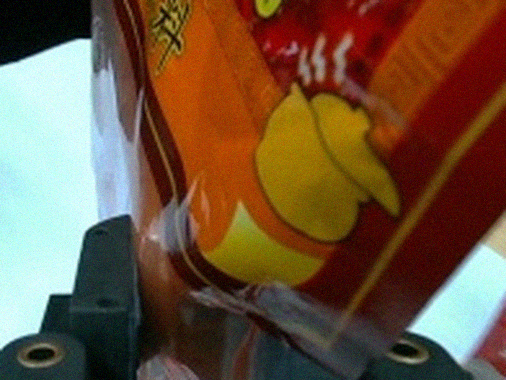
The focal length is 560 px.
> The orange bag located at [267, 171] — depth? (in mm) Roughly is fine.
That's 57 millimetres.
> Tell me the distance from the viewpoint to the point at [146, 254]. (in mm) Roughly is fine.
Approximately 86 millimetres.
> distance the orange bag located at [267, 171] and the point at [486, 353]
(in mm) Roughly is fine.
Just about 270 millimetres.
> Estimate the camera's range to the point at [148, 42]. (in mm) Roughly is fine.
The camera is 83 millimetres from the point at [148, 42].
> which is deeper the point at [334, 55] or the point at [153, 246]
The point at [153, 246], I'd say.
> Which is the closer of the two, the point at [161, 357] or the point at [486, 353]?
Pretty sure it's the point at [161, 357].
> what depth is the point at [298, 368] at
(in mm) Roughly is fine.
I'd estimate 64 millimetres.
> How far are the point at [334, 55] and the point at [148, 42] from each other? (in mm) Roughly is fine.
About 42 millimetres.
